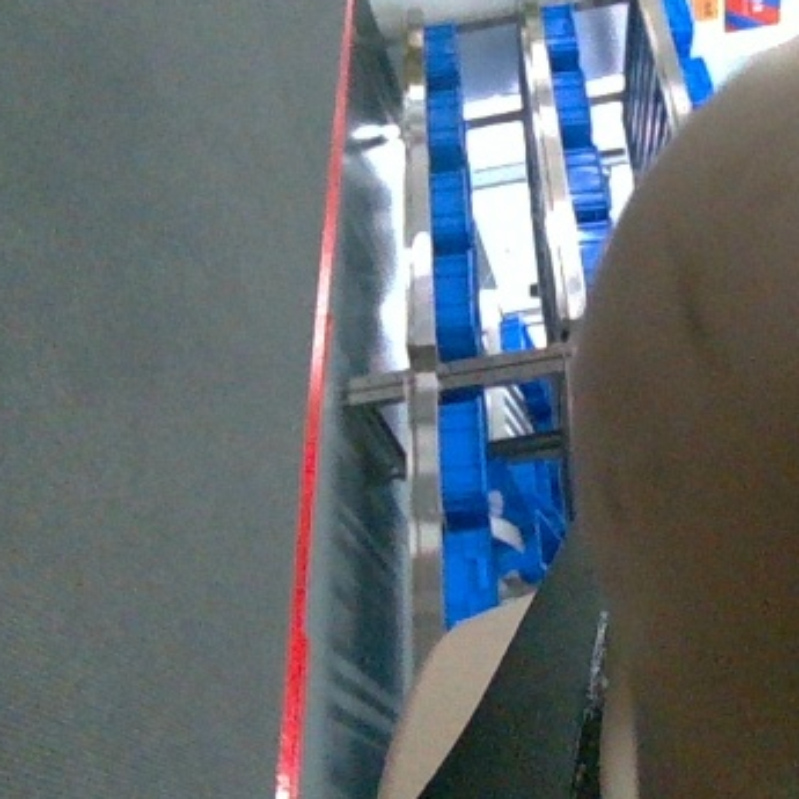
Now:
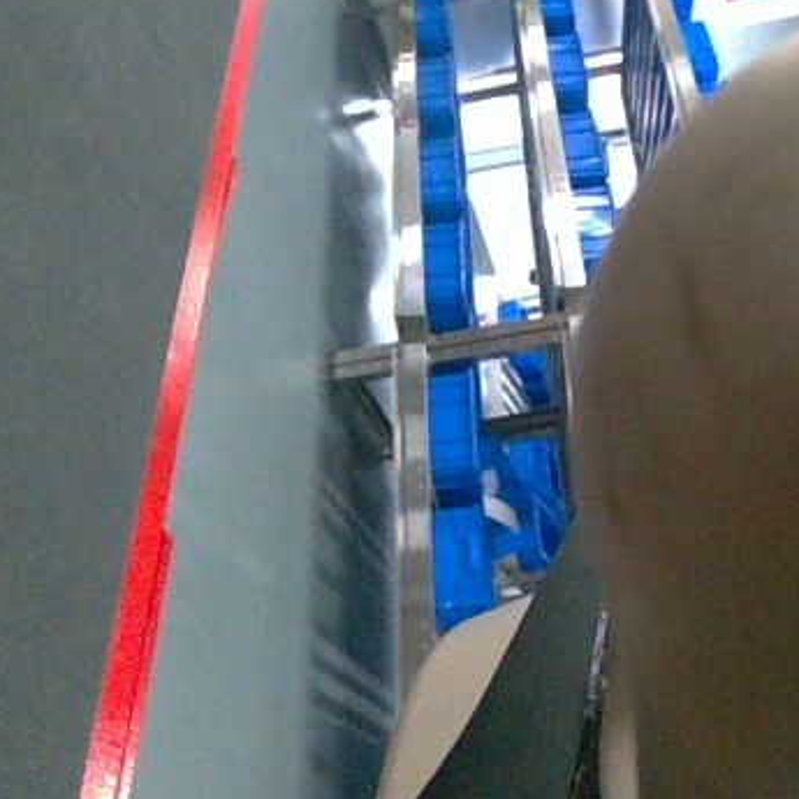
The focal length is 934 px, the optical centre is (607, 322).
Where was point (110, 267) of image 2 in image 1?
[275, 441]
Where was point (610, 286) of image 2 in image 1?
on the gripper
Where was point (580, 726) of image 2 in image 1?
on the gripper
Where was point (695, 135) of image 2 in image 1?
on the gripper
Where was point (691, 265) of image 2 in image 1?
on the gripper
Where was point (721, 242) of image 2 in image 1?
on the gripper
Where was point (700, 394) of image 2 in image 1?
on the gripper
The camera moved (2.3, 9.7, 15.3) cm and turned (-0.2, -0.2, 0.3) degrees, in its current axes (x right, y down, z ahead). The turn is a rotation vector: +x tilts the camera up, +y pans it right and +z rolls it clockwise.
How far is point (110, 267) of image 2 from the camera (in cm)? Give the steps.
Match in image 1: (275, 441)
Lens distortion: small
With the camera's turn undone = (275, 441) rotated by (0.2, 0.2, -0.3) degrees = (279, 439)
Parallax in y = 439 − 267 = 172 px
Pixels from centre = 439 − 322 = 117 px
Depth = (focal length × move down − pixels from centre × move ahead) ÷ parallax = (934 × 9.7 − 117 × 15.3) ÷ 172 = (9059.8 − 1790.1) ÷ 172 = 7269.7 ÷ 172 = 42.3 cm
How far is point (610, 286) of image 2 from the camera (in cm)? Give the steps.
Match in image 1: it moves with the camera, so can't triangulate
Depth ≈ 6.8 cm
